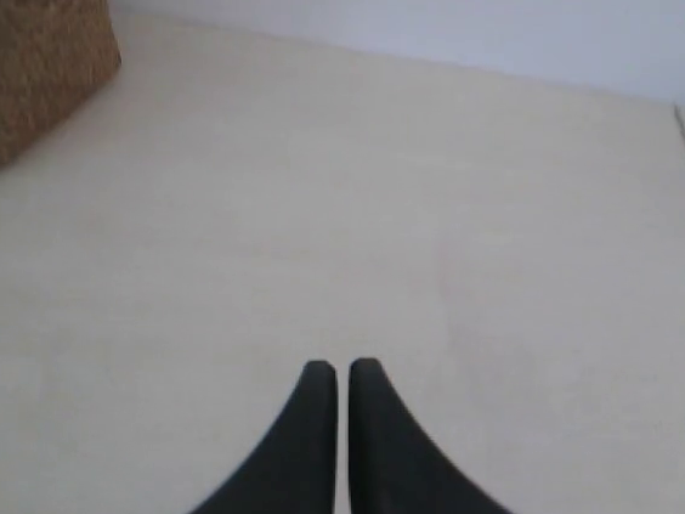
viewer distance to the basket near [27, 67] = 0.402 m.
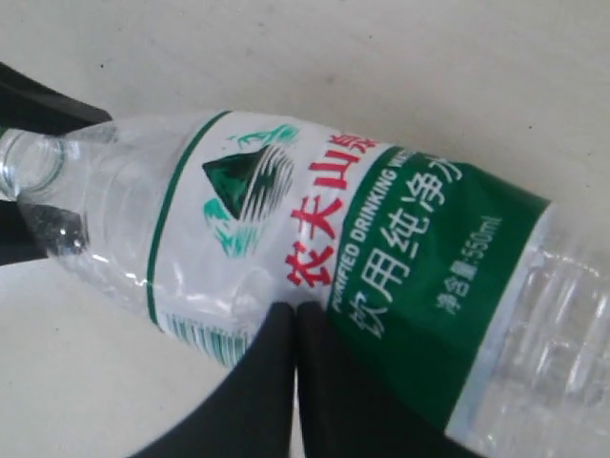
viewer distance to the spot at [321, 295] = 0.111 m.
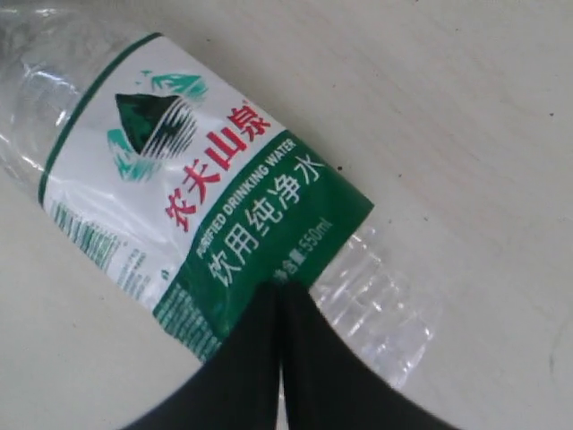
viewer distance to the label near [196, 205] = 0.121 m.
